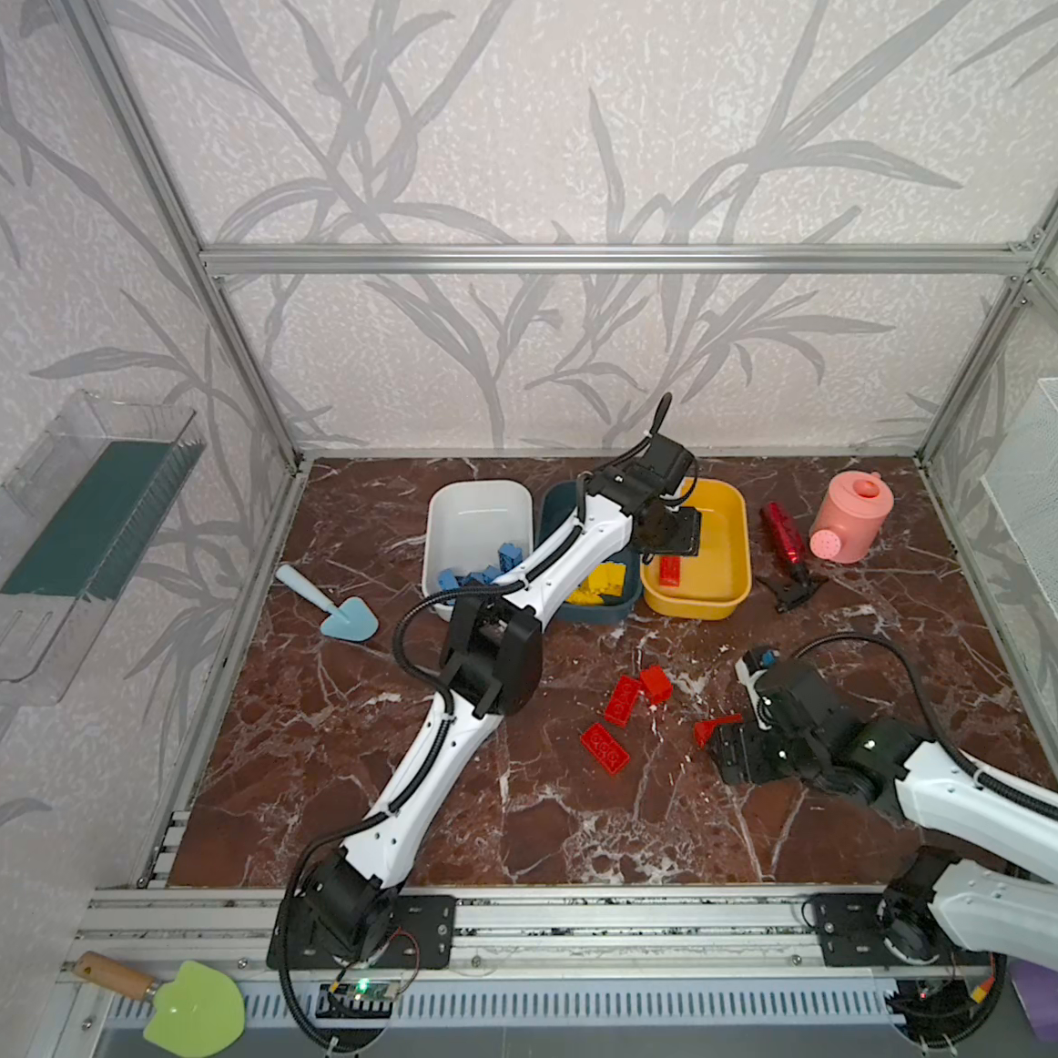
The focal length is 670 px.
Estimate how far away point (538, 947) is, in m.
0.744
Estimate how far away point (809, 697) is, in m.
0.652
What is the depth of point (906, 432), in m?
1.244
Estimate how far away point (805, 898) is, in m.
0.771
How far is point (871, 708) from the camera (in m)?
0.921
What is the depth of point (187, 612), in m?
0.966
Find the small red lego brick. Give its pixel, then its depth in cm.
(657, 686), 91.9 cm
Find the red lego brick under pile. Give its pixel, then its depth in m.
(613, 757), 0.863 m
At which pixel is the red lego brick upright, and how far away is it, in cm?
(626, 691), 91.8 cm
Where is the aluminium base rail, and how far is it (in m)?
(530, 964), 0.741 m
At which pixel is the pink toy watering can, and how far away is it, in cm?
(855, 506), 100.2 cm
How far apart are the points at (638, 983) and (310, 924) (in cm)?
37.1
